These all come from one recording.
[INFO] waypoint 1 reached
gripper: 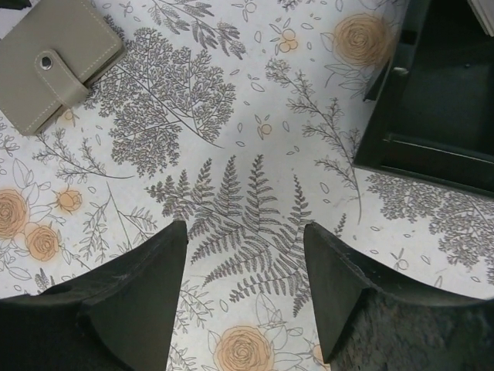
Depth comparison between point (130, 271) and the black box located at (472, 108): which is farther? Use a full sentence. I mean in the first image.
For point (130, 271) versus the black box located at (472, 108), the deeper object is the black box located at (472, 108).
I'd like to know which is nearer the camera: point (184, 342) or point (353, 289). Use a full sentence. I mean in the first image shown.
Between point (184, 342) and point (353, 289), the one more in the foreground is point (353, 289).
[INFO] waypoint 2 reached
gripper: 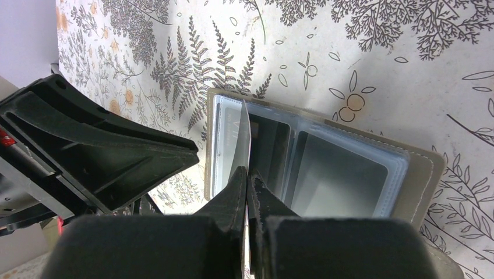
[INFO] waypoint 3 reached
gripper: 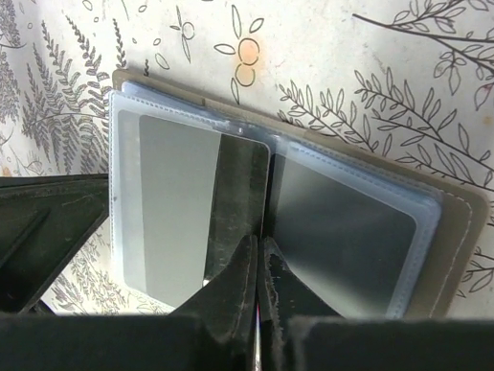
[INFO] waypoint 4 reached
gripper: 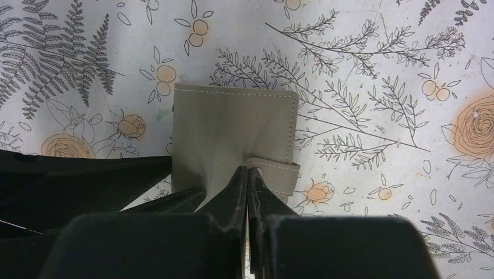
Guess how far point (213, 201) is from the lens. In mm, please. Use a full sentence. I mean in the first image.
Judging by eye, point (213, 201) is 242 mm from the camera.
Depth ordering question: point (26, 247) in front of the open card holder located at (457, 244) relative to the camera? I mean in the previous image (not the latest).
nope
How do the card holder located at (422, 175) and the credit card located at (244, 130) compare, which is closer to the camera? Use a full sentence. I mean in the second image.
Weighing the card holder located at (422, 175) against the credit card located at (244, 130) for camera distance, the nearer is the card holder.
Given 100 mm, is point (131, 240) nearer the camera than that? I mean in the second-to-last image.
nope
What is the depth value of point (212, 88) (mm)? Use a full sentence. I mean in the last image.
The camera sees point (212, 88) at a depth of 150 mm.
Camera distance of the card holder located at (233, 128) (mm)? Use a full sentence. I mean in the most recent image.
The card holder located at (233, 128) has a depth from the camera of 154 mm.
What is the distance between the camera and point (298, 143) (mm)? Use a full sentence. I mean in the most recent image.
The range from the camera to point (298, 143) is 171 mm.
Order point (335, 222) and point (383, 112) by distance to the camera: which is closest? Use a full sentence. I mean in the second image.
Of point (335, 222) and point (383, 112), the lower depth value goes to point (335, 222).
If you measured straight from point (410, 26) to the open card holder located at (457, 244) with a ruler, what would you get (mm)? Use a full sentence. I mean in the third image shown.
The distance separating point (410, 26) and the open card holder located at (457, 244) is roughly 59 mm.
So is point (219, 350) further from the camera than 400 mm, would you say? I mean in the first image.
nope
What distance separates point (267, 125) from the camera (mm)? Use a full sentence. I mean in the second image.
The camera is separated from point (267, 125) by 164 mm.
